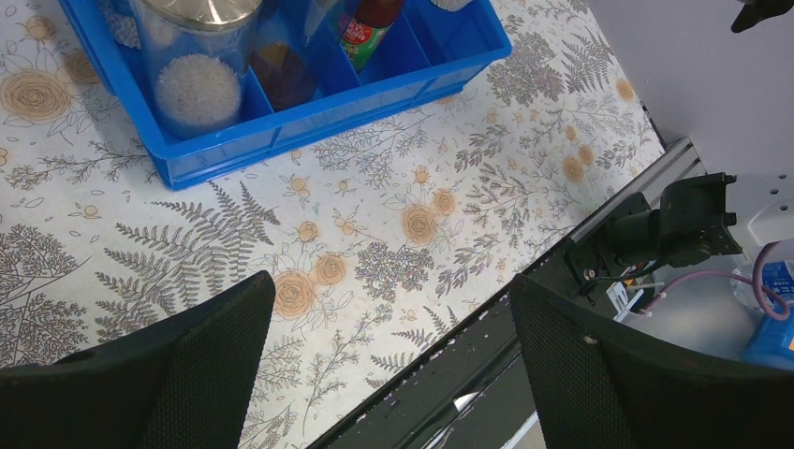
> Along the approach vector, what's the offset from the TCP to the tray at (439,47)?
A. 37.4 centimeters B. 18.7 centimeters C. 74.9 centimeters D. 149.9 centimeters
A. 37.4 centimeters
